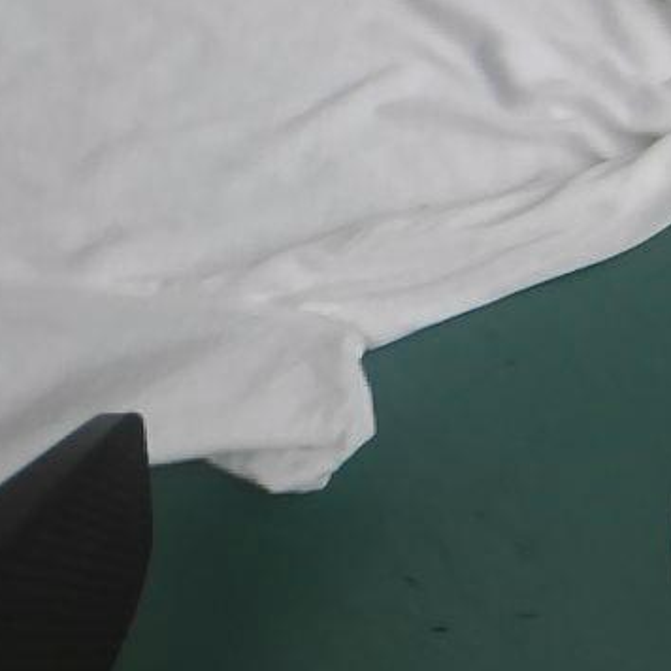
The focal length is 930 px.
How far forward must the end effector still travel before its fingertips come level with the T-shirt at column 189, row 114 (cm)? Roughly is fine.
25

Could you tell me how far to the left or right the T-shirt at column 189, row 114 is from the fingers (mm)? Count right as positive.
-85

